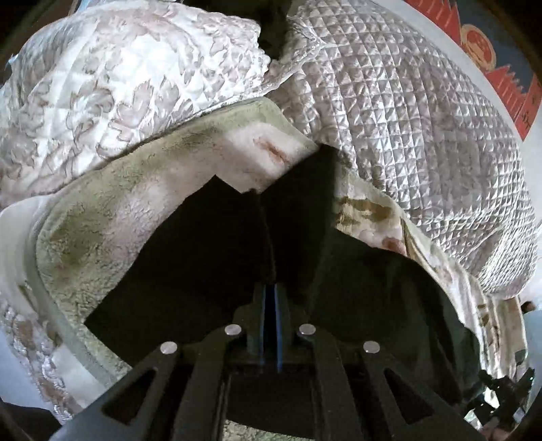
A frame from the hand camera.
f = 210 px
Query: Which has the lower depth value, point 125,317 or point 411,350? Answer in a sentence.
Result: Between point 125,317 and point 411,350, the one closer to the camera is point 125,317.
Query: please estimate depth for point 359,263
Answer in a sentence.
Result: Relative to the camera, point 359,263 sits at a depth of 0.194 m.
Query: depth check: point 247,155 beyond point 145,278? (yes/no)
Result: yes
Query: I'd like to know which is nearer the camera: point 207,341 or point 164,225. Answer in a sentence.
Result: Checking point 207,341 against point 164,225, the one with less depth is point 207,341.
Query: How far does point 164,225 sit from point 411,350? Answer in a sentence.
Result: A string stretched from point 411,350 to point 164,225 would measure 0.230 m.
